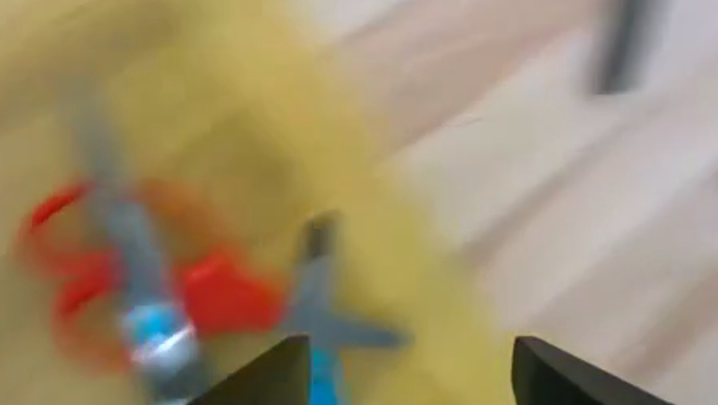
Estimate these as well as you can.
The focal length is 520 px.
**I need the distance between the fingertips and the red-handled scissors at (x=234, y=301). (Unit: inches)**
3.2

**Is the blue-handled scissors at (x=335, y=332) left or right of the gripper, and by how much (inches)?**
0.9 left

**Teleop check — nudging the hand 1.2 inches forward, would it still be short of the blue-handled scissors at (x=335, y=332)? (yes/no)**
yes

